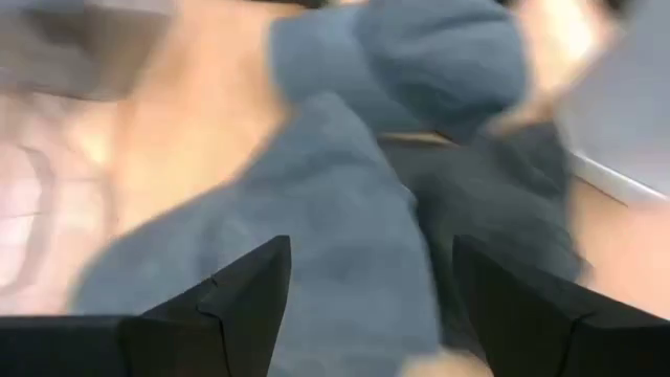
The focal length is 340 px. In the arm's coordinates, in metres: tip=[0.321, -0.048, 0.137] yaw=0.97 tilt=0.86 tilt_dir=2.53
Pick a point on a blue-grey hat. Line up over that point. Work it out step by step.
Blue-grey hat: at (335, 219)
Going straight down, the gripper lands at: (355, 297)
Offset right in the image ~ -0.011 m
Offset up in the image ~ 0.041 m
Image right, in the arm's axes = (cos(yaw), sin(yaw)) = (cos(0.97), sin(0.97)) = (0.565, 0.825)
Image up, in the arm's axes = (-sin(yaw), cos(yaw)) = (-0.825, 0.565)
Move = offset right * image right + offset up * image up = -0.011 * (0.565, 0.825) + 0.041 * (-0.825, 0.565) = (-0.040, 0.014) m
Target = tip + move = (0.321, -0.048) + (-0.040, 0.014) = (0.281, -0.034) m
Length of the move = sqrt((-0.040)**2 + 0.014**2) = 0.042 m
Lined up already (within 0.02 m)? 0.042 >= 0.02, so no
